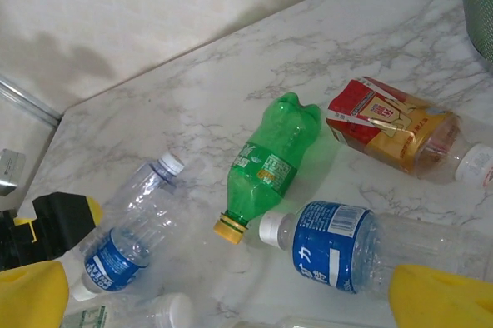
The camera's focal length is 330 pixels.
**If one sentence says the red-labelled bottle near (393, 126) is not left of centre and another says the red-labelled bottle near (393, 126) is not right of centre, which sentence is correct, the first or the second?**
the first

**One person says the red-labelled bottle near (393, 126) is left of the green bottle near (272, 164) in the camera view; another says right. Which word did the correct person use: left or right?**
right

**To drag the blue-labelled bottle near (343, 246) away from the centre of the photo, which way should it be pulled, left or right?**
right

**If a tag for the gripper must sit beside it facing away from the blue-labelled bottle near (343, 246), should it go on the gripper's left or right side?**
left

